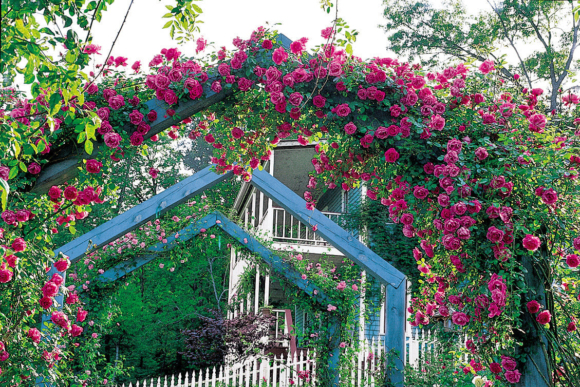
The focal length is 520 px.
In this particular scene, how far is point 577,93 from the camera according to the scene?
2.86m

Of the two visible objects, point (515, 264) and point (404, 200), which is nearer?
point (515, 264)

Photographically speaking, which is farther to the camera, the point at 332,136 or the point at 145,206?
the point at 145,206

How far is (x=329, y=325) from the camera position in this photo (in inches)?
271

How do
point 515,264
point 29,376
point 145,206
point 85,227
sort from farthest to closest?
point 85,227, point 145,206, point 29,376, point 515,264

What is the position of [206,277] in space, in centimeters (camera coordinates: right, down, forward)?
(-277, 281, 1722)

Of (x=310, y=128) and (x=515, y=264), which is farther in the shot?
(x=310, y=128)

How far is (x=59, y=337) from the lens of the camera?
3.37 m

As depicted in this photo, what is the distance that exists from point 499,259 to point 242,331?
21.0 ft

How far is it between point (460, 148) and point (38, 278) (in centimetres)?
241

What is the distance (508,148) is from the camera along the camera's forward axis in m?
2.60

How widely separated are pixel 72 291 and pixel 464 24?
34.7 feet

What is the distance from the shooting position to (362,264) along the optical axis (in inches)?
212

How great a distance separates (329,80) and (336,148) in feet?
2.01

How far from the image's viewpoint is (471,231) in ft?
8.63

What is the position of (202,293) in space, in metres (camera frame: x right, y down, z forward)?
(-2.93, 3.37, 17.34)

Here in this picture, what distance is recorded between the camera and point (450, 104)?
2.90 m

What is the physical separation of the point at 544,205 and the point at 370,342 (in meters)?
7.80

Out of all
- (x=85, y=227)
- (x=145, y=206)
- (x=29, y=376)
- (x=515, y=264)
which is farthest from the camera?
(x=85, y=227)

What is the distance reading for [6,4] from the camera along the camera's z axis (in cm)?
166

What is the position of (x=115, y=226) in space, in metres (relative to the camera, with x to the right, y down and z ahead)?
(-1.94, 0.37, 5.74)

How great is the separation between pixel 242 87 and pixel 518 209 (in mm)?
1634

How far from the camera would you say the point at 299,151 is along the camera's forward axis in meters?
12.1
